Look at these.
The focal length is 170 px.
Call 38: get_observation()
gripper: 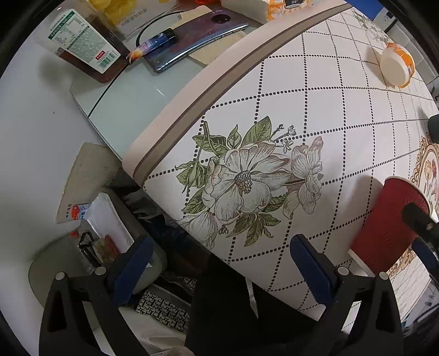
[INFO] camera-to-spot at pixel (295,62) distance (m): 0.16
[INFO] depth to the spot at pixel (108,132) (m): 0.19
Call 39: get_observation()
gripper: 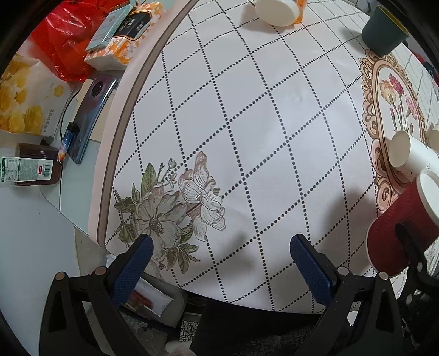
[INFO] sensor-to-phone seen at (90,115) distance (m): 0.20
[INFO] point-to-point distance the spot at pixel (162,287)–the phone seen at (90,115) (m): 0.58
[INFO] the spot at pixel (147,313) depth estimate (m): 0.52
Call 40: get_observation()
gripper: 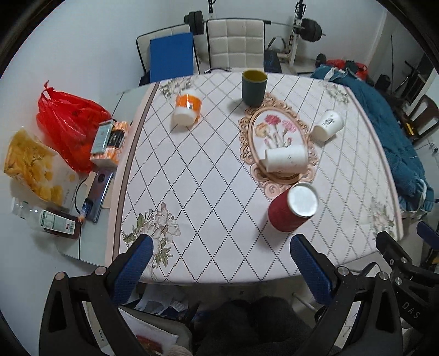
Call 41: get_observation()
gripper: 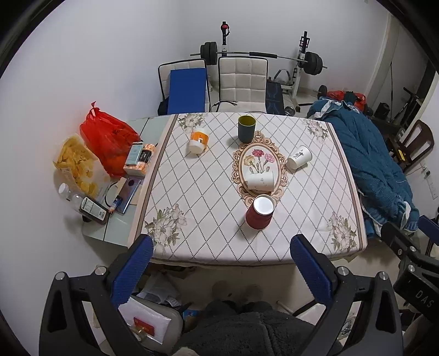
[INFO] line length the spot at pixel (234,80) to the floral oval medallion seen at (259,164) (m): 0.97
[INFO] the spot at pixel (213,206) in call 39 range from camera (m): 0.18
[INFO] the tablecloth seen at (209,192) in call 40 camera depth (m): 0.39
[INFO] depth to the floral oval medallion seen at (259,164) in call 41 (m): 0.65
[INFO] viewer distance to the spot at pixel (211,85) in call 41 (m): 2.08
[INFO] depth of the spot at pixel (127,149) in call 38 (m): 0.19
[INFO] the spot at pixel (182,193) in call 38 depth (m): 0.18
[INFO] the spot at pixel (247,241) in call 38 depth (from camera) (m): 0.17
